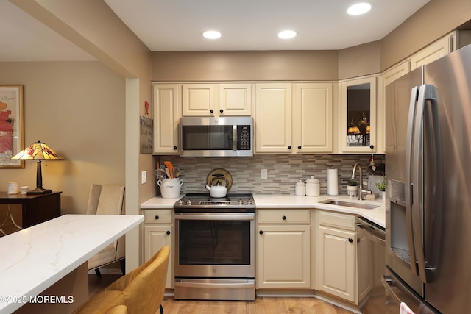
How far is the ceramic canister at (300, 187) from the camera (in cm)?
300.0
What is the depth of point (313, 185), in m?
2.95
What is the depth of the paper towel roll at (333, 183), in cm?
296.7
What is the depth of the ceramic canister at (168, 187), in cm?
287.7
